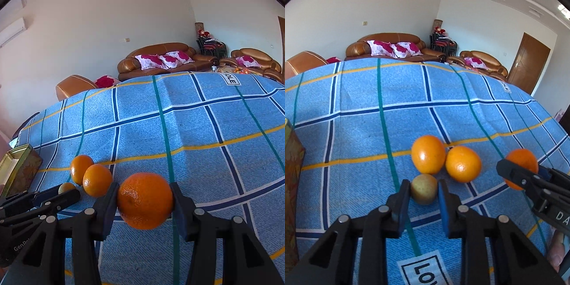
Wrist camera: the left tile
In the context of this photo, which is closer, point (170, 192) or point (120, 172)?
point (170, 192)

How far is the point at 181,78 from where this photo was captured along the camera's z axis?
22.9 centimetres

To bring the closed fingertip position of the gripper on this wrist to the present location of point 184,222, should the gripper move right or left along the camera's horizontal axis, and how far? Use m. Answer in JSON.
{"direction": "right", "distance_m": 0.023}

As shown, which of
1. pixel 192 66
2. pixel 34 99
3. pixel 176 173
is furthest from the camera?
pixel 192 66

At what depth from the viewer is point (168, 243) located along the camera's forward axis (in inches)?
3.75

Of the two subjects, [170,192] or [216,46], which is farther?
[216,46]

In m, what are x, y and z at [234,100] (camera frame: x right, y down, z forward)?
(0.159, -0.075, 0.186)

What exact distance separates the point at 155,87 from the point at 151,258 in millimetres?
252

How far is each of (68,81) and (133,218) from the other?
1455mm

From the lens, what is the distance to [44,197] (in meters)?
0.131

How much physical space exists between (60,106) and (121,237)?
1.079 ft

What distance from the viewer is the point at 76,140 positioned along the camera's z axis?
0.249 m

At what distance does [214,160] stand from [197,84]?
5.80 inches

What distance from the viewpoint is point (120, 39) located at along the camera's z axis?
2.057m

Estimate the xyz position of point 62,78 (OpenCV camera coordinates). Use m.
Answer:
(-1.379, -1.149, 1.850)

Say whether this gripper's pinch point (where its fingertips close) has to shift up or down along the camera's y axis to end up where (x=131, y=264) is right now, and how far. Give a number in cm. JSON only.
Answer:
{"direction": "down", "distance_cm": 6.7}

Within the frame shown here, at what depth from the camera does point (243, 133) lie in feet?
0.511

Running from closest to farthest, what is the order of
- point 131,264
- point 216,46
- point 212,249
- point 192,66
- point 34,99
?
point 212,249 → point 131,264 → point 34,99 → point 192,66 → point 216,46

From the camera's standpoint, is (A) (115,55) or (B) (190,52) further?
(B) (190,52)

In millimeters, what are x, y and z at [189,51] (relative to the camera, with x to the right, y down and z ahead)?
(1115, -2238, 2577)

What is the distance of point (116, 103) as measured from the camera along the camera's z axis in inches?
9.42

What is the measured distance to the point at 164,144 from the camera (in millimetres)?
189

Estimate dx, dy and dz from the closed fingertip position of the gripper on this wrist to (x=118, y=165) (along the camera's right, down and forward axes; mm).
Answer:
(-35, -13, 55)

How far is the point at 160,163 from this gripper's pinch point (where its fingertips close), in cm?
4.9

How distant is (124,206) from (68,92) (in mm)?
1280

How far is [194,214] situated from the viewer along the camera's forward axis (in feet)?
0.223
